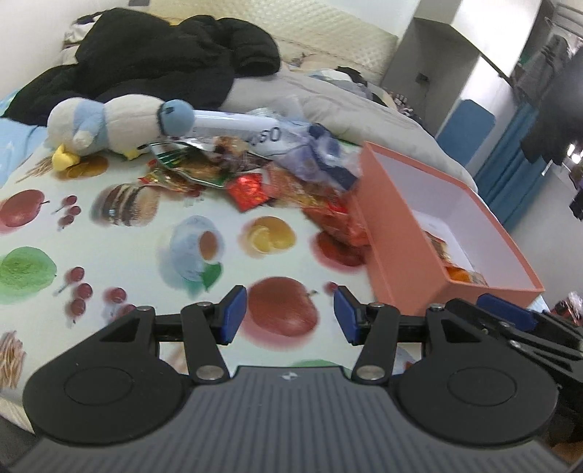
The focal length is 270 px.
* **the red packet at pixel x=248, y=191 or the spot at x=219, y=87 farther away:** the spot at x=219, y=87
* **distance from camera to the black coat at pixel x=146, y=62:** 19 inches
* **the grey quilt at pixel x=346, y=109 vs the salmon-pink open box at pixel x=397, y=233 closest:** the salmon-pink open box
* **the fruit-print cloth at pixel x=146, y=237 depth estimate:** 12 inches
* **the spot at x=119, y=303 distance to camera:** 9 inches
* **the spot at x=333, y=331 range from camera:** 12 inches
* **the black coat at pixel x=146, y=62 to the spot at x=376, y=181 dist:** 22 inches
